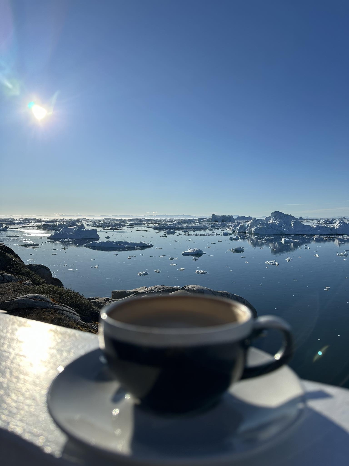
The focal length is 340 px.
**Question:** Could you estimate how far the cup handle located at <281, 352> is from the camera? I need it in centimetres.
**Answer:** Estimated at 22.1 centimetres.

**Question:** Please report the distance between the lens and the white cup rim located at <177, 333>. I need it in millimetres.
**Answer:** 184 millimetres, roughly.

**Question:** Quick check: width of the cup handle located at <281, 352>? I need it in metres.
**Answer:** About 0.029 metres, judging by the image.

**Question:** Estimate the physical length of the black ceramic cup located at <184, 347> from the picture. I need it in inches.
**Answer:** Estimated 4.4 inches.

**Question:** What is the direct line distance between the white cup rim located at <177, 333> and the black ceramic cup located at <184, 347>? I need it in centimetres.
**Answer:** Best guess: 1.0 centimetres.

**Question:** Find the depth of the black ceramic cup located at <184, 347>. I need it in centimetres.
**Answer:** 18.6 centimetres or so.

